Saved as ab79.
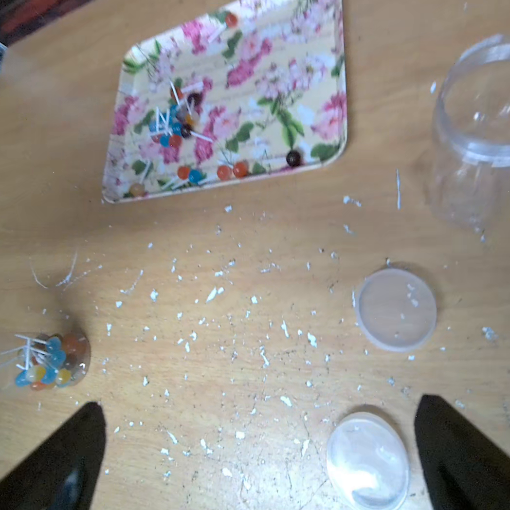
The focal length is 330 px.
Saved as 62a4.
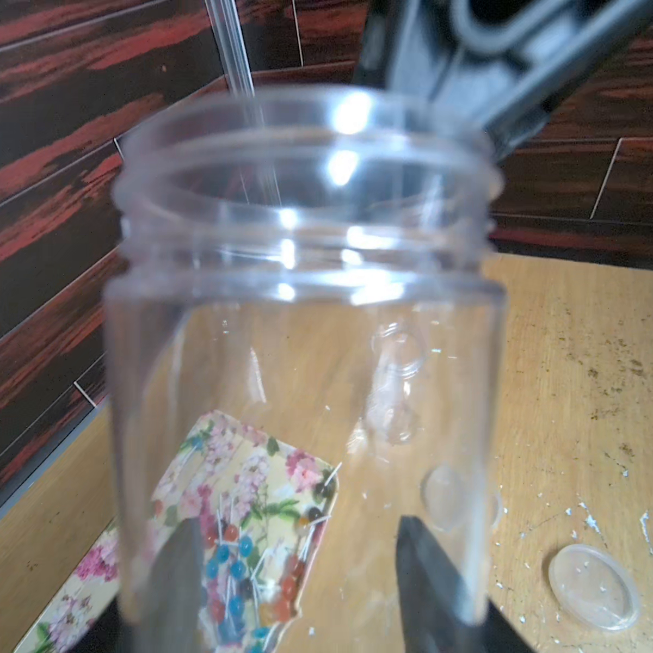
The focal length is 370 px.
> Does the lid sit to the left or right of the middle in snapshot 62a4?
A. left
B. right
B
